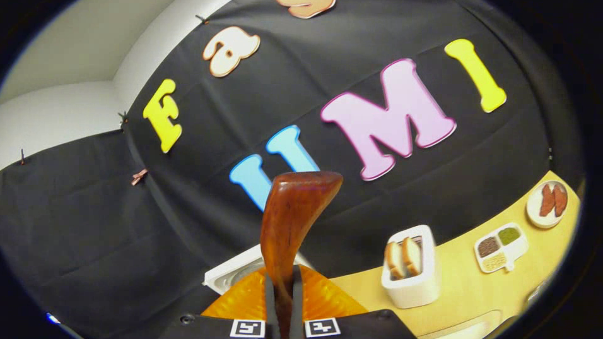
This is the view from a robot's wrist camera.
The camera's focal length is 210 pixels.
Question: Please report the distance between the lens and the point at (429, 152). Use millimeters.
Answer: approximately 554 mm

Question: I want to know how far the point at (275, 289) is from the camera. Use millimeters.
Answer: approximately 100 mm

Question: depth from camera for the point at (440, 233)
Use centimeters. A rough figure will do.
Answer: approximately 60 cm

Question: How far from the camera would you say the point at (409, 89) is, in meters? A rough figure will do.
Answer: approximately 0.52 m

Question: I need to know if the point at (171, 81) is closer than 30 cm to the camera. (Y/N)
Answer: N

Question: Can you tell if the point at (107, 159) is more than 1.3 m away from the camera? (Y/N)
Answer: N

